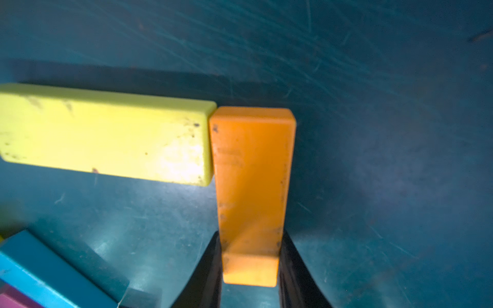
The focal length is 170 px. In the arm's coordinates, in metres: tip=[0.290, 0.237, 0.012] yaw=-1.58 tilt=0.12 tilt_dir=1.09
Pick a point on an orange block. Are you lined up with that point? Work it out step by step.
Orange block: pixel (252, 173)
Spot straight below the gripper: (247, 246)
Error right in the picture ≈ 0.003 m
Error up in the picture ≈ 0.050 m
Picture right, in the arm's axes = (cos(yaw), sin(yaw)) = (cos(-1.58), sin(-1.58)) = (-0.009, -1.000)
Picture up, in the arm's axes = (-sin(yaw), cos(yaw)) = (1.000, -0.009)
Move = error right · picture right + error up · picture up = 0.003 · (-0.009, -1.000) + 0.050 · (1.000, -0.009) = (0.050, -0.003) m
Goal = tip + move = (0.290, 0.237) + (0.050, -0.003) = (0.340, 0.234) m
Length of the move = √(0.050² + (-0.003)²) = 0.050 m
Lined up (within 0.02 m)? 0.050 ≥ 0.02, so no
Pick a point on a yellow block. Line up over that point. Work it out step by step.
Yellow block: pixel (106, 136)
Spot straight below the gripper: (247, 246)
Error right in the picture ≈ -0.051 m
Error up in the picture ≈ 0.063 m
Picture right, in the arm's axes = (cos(yaw), sin(yaw)) = (cos(-1.58), sin(-1.58)) = (-0.009, -1.000)
Picture up, in the arm's axes = (-sin(yaw), cos(yaw)) = (1.000, -0.009)
Move = error right · picture right + error up · picture up = -0.051 · (-0.009, -1.000) + 0.063 · (1.000, -0.009) = (0.063, 0.050) m
Goal = tip + move = (0.290, 0.237) + (0.063, 0.050) = (0.353, 0.287) m
Length of the move = √(0.063² + 0.050²) = 0.080 m
Lined up before the move (within 0.02 m)? 0.080 ≥ 0.02, so no
